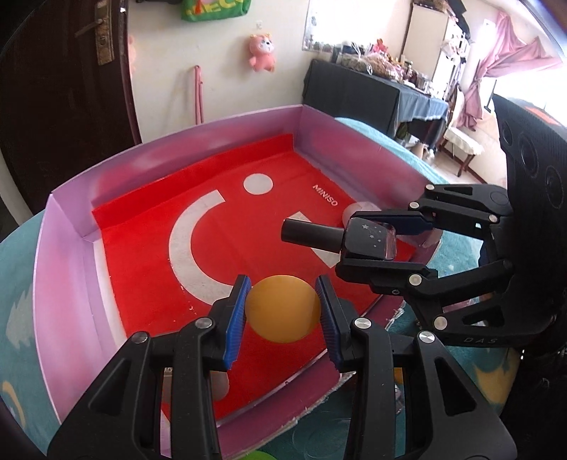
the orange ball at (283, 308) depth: 3.8 inches.
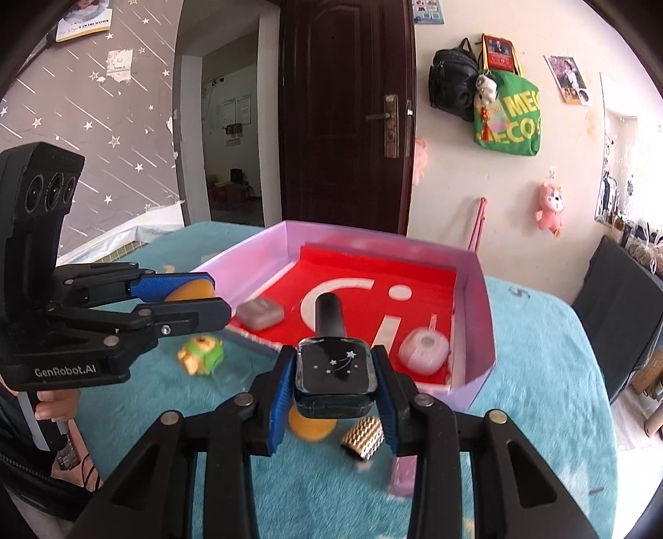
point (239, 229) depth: 23.2 inches.
